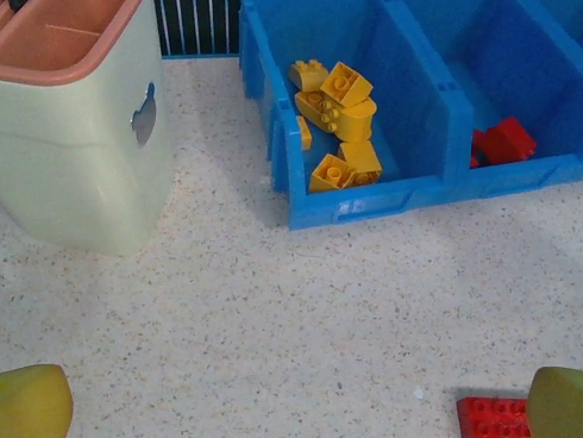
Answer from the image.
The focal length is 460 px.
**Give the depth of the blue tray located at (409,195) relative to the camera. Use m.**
0.414

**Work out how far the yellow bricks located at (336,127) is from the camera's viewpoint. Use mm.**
463

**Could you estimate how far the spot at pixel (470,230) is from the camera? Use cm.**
45.9

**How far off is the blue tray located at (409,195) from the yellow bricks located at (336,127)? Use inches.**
4.1

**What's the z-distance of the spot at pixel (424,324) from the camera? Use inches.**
15.7

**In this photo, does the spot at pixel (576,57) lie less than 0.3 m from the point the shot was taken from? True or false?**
False.

